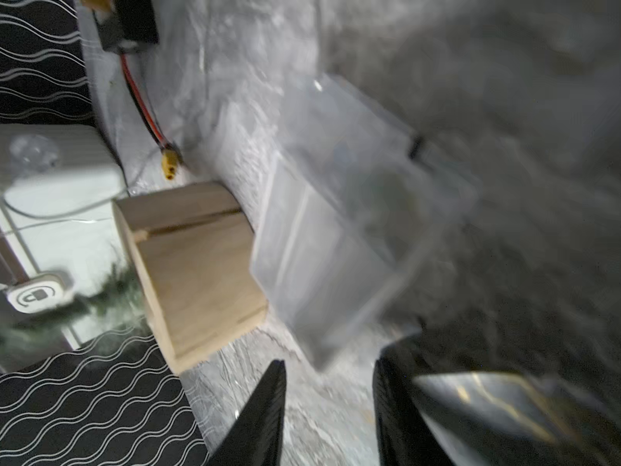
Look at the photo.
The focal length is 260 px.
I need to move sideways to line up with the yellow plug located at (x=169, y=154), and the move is 12.1 centimeters left.
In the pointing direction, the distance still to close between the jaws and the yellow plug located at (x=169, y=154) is 12.7 centimeters.
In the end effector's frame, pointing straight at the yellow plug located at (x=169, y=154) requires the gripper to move up.
